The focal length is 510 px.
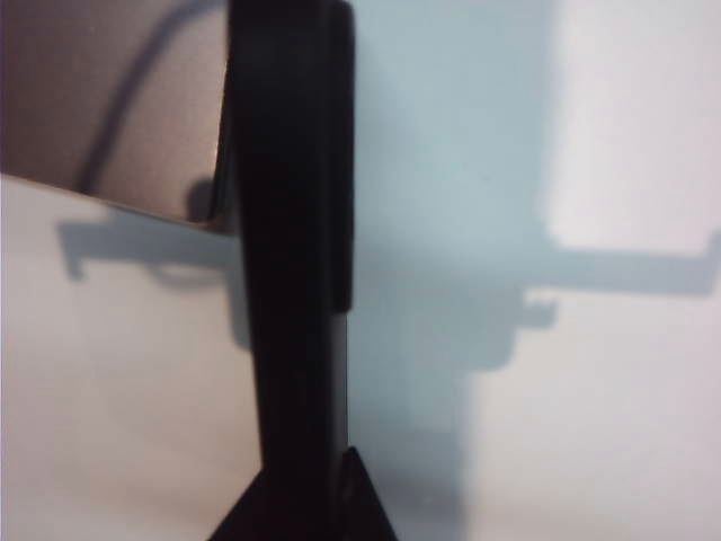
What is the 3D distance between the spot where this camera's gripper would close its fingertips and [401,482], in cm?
9.5

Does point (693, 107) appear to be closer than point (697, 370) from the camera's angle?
Yes

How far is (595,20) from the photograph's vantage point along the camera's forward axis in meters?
0.118

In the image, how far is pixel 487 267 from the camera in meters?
0.145

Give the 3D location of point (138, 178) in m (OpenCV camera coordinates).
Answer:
(-0.055, -0.022, 0.124)

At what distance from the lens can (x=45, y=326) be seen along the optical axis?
0.549 ft

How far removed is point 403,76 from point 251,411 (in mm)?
117

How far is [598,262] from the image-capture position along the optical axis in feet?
0.465

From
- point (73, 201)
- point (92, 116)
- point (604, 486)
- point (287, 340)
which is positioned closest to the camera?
point (287, 340)

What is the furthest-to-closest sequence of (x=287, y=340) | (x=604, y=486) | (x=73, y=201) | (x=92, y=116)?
(x=604, y=486)
(x=73, y=201)
(x=92, y=116)
(x=287, y=340)

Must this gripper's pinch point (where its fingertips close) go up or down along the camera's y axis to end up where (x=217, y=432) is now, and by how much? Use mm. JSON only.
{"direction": "down", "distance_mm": 20}

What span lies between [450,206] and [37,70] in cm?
10.4

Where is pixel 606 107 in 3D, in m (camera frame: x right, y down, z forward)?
(0.059, -0.039, 0.126)

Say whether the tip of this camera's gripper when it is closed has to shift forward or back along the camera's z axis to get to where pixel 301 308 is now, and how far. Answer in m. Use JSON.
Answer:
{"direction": "back", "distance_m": 0.033}

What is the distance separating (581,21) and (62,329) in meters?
0.174

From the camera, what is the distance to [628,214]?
13.6 cm

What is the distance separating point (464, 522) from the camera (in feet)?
0.606

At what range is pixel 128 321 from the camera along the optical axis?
164 millimetres

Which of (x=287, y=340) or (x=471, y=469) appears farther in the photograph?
(x=471, y=469)

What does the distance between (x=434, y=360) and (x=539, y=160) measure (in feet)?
0.218

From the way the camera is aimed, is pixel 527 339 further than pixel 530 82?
Yes

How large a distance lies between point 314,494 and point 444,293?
85 millimetres

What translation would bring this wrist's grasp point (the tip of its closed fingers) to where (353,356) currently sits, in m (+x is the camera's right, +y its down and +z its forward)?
(0.005, -0.009, 0.066)

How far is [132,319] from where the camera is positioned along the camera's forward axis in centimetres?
16.3

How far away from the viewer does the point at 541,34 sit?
0.396 feet

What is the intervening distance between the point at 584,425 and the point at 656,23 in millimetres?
116

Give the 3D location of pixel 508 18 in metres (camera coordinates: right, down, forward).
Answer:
(0.033, -0.058, 0.120)
